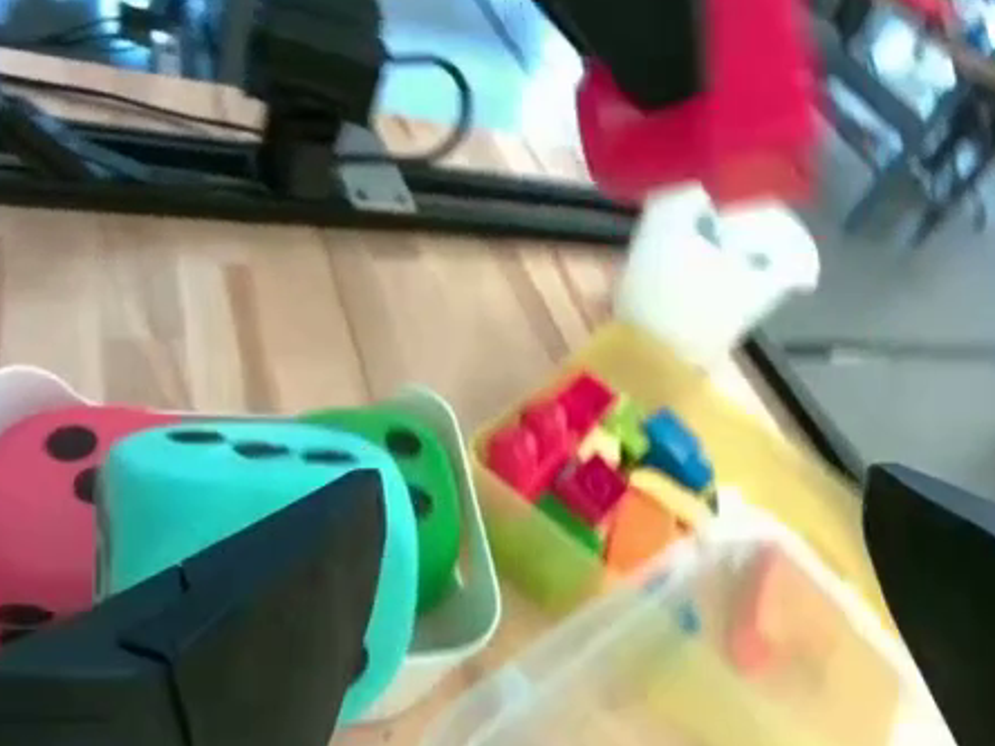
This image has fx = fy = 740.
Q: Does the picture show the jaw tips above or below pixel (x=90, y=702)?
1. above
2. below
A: 1
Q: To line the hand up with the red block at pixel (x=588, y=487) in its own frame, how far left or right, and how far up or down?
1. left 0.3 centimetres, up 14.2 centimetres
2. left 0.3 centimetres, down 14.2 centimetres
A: 2
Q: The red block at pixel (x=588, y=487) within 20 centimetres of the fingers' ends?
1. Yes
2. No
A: 2
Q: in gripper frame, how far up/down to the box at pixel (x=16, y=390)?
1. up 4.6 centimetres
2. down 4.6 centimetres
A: 2
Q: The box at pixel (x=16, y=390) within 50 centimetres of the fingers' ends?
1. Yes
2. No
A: 1
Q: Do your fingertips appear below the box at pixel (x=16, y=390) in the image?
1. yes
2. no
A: 1
